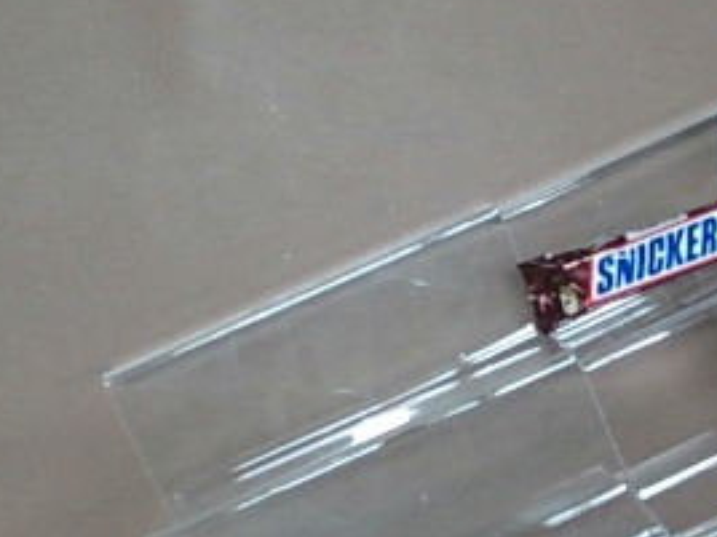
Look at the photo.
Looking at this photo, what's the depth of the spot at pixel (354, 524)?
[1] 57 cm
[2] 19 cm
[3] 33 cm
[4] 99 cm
[1]
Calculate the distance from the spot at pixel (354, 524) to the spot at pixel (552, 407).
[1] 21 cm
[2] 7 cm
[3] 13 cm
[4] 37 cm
[3]
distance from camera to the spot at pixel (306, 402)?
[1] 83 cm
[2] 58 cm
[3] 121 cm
[2]
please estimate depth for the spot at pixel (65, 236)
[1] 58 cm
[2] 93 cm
[1]
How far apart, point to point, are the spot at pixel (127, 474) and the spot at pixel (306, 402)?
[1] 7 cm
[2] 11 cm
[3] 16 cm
[2]
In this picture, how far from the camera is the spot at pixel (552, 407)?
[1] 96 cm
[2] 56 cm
[2]
